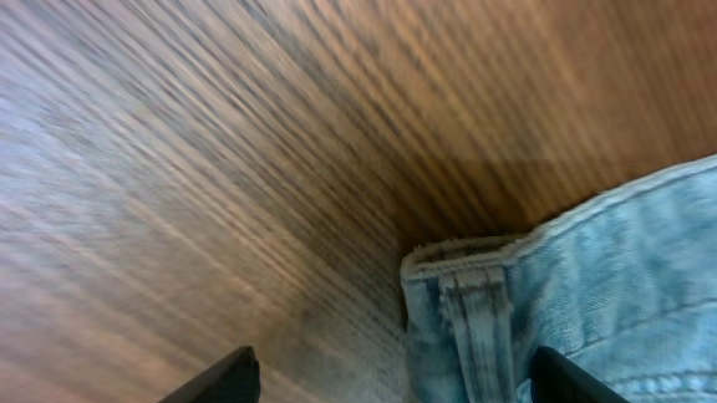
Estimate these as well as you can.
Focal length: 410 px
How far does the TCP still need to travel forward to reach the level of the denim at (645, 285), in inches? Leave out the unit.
0.8
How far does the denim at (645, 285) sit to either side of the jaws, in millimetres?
67 to the right
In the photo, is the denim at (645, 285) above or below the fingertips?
above
